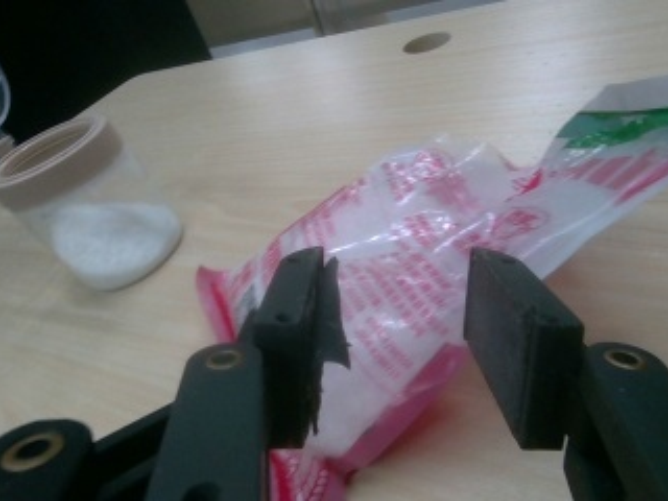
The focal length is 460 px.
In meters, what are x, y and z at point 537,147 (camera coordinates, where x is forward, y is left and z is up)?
(0.277, -0.127, 0.065)

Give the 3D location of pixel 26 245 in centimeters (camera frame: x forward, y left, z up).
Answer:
(42.3, 28.0, 0.5)

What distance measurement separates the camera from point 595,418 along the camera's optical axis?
6.0 centimetres

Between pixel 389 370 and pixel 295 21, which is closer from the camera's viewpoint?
pixel 389 370

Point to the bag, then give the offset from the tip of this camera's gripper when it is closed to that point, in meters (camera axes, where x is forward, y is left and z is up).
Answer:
(495, 228), offset (0.039, -0.041, 0.014)

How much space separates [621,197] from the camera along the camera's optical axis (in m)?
0.138

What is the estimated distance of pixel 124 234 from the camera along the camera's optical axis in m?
0.300

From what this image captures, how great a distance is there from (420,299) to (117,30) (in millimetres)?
1374

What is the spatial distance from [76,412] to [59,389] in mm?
26

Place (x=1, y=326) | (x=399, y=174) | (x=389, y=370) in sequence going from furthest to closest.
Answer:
1. (x=1, y=326)
2. (x=399, y=174)
3. (x=389, y=370)

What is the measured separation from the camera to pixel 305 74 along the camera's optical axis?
509mm

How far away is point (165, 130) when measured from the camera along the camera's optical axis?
0.521 meters

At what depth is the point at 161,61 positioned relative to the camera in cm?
132.9

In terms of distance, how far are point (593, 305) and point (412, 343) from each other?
9.5cm

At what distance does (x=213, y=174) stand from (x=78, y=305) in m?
0.150

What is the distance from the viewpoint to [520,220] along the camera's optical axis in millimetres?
148

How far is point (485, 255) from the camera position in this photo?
0.093 m

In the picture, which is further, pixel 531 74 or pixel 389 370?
pixel 531 74
